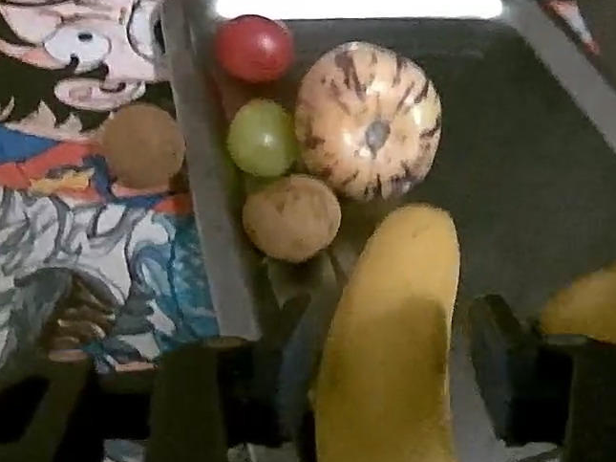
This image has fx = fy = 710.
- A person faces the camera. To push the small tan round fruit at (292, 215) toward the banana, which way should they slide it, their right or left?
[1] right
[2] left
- [2]
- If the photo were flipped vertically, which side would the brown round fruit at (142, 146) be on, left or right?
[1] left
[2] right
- [1]
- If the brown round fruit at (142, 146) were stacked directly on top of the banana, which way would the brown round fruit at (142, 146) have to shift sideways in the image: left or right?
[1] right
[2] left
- [1]
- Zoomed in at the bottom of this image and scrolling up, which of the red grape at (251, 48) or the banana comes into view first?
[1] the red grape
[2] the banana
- [2]
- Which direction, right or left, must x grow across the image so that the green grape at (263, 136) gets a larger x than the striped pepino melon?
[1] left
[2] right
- [1]
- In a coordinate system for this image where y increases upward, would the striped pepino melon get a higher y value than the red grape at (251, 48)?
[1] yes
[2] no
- [2]
